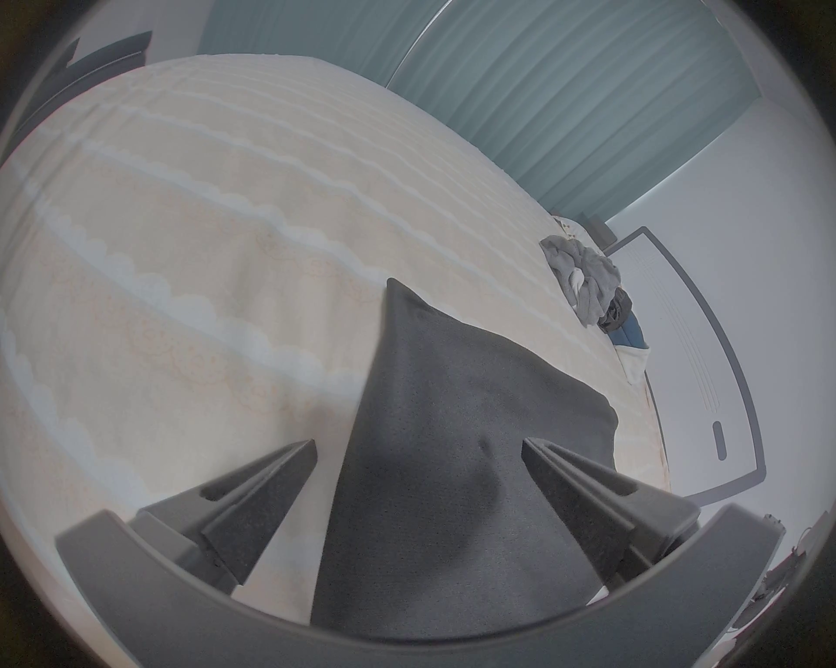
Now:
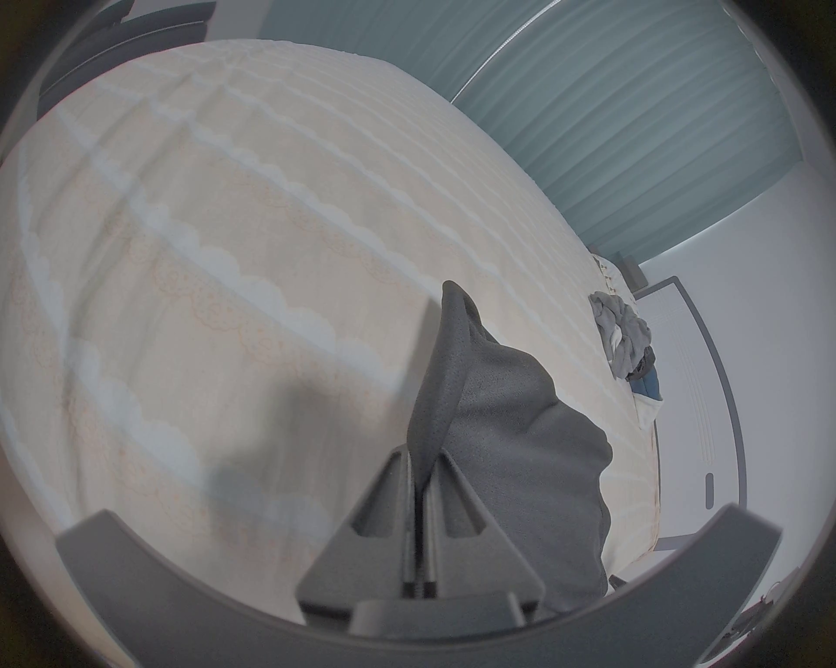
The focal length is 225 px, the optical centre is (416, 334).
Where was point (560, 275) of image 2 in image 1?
[490, 214]
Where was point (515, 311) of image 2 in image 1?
[377, 225]
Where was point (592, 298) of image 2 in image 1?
[544, 243]
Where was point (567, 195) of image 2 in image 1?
[519, 160]
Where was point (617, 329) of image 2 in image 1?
[577, 271]
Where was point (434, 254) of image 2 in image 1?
[250, 176]
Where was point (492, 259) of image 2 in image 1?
[353, 180]
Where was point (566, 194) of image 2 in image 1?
[518, 160]
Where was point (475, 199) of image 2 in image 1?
[354, 139]
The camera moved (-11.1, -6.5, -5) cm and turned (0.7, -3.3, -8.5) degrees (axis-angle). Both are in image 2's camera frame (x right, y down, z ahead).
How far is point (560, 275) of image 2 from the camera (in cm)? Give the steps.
In image 1: (490, 214)
Lens distortion: too large to triangulate
Depth by eye ≈ 39.6 cm
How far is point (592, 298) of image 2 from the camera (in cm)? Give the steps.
In image 1: (544, 243)
Lens distortion: too large to triangulate
Depth by eye ≈ 50.2 cm
